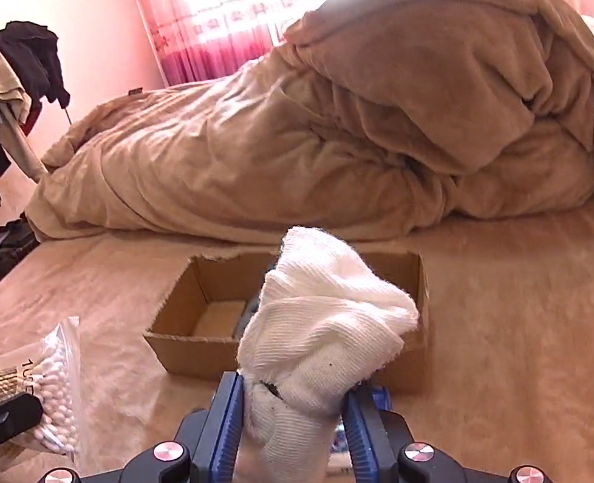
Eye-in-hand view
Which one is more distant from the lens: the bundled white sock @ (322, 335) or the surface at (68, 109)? the surface at (68, 109)
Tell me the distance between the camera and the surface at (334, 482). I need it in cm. 24.0cm
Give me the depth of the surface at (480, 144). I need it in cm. 39.4cm
